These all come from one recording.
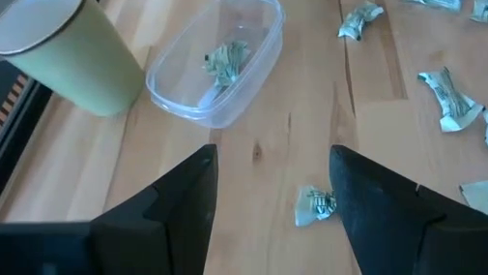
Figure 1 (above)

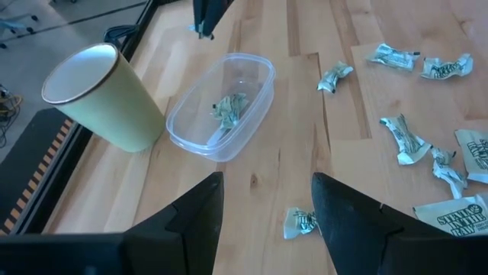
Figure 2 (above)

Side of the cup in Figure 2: left.
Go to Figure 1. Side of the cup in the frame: left.
